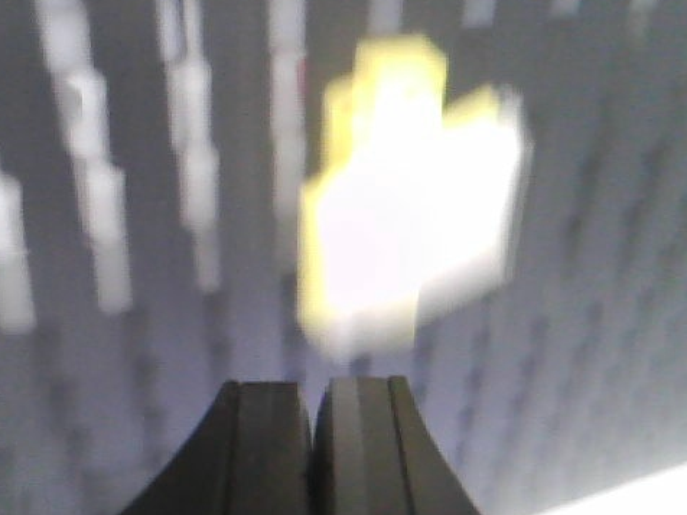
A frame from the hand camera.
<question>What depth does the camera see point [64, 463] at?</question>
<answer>The camera is 15.7 centimeters from point [64, 463].</answer>
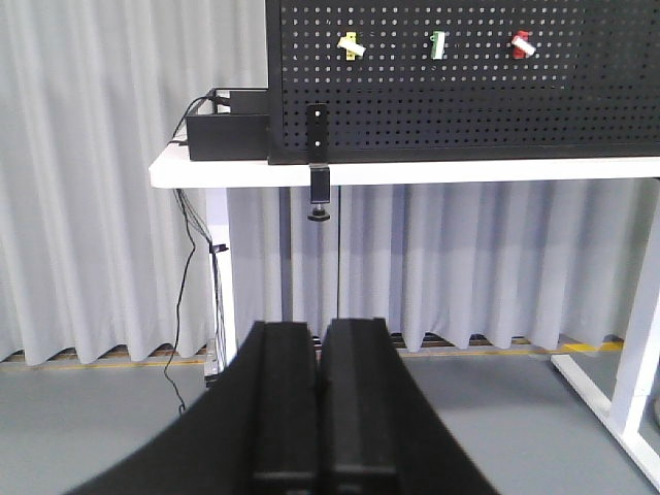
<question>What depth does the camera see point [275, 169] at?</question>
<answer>The camera is 79.1 centimeters from point [275, 169].</answer>
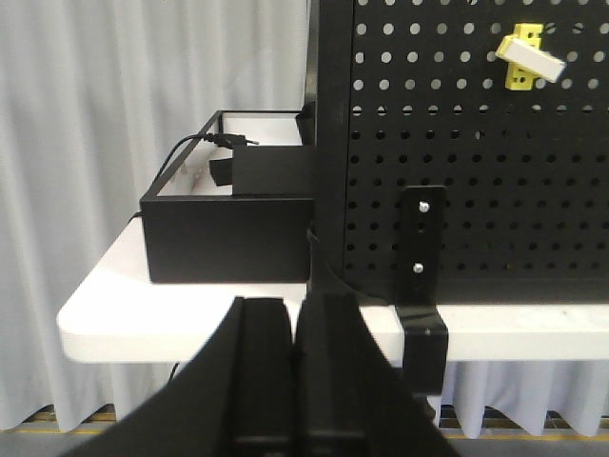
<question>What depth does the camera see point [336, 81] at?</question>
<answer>The camera is 29.2 centimeters from point [336, 81].</answer>
